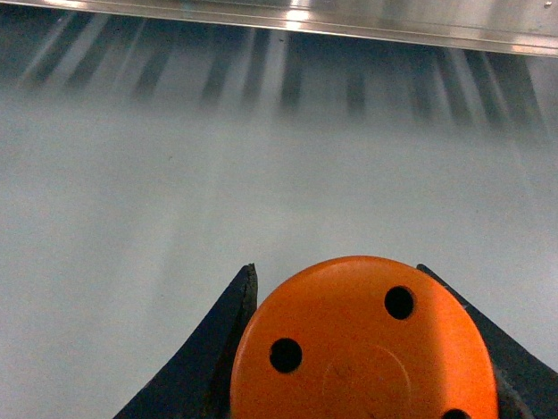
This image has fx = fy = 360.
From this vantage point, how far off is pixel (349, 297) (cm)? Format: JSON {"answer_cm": 6.6}
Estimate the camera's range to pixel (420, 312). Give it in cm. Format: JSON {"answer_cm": 6.4}
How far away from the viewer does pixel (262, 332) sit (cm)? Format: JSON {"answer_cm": 6.4}
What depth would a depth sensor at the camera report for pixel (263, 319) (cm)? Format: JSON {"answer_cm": 6.5}
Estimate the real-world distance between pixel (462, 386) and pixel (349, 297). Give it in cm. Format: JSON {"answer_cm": 2.5}
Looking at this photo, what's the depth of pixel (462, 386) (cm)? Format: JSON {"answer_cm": 6.1}
